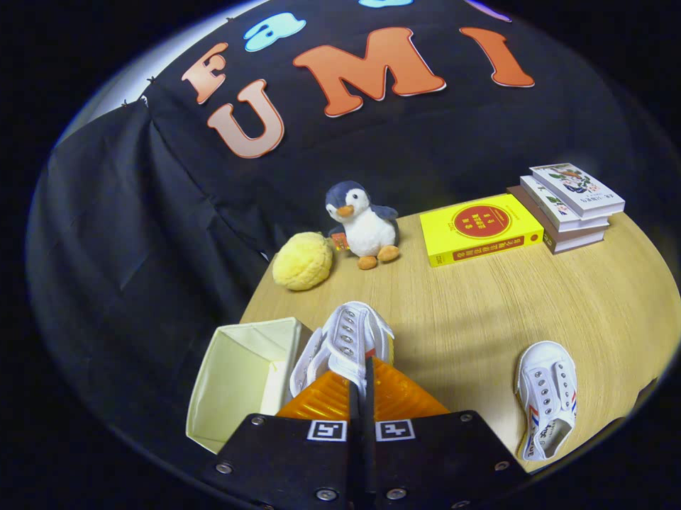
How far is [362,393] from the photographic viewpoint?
0.326 ft

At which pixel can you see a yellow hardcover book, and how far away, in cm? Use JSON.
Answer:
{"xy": [479, 228], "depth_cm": 42.9}

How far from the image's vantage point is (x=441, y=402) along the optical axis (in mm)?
235

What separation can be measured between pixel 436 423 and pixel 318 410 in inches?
2.03

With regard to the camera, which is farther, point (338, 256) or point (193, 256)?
point (193, 256)

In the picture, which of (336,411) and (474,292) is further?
(474,292)

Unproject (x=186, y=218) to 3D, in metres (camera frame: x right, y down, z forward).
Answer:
(-0.676, -0.189, 0.850)

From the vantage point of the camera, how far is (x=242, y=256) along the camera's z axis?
1.016m

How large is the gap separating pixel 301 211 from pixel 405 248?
0.488 m

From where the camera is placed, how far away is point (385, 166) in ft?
2.112

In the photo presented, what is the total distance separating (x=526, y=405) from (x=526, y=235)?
36.2 centimetres

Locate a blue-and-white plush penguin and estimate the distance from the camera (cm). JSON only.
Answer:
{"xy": [364, 225], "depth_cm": 50.9}

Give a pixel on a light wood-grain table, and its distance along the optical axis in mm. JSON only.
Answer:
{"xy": [502, 304], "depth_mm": 306}

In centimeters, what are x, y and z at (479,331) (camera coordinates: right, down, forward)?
(21.2, 13.6, 29.5)

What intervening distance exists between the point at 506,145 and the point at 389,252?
503 millimetres

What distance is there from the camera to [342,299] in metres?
0.505

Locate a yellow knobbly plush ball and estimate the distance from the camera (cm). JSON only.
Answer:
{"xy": [302, 261], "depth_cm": 53.3}

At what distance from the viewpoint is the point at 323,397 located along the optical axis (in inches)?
3.61

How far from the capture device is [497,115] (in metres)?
0.409

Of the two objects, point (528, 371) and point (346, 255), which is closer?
point (528, 371)

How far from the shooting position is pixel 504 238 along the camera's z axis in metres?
0.374
